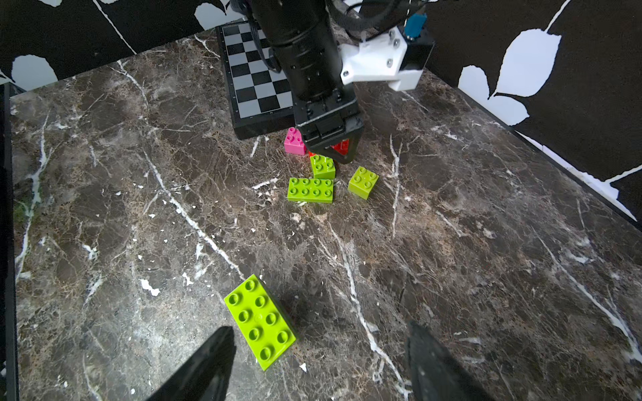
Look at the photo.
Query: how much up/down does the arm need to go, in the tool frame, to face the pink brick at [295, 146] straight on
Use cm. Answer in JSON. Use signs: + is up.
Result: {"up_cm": 1.0}
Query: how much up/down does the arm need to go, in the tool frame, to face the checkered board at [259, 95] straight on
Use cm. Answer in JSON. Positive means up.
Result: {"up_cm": 7.5}
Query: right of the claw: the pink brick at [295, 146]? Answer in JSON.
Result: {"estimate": false}
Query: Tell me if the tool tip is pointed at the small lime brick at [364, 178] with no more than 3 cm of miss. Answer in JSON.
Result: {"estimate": false}
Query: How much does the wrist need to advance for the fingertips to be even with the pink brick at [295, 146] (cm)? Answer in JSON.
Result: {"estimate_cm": 28.3}
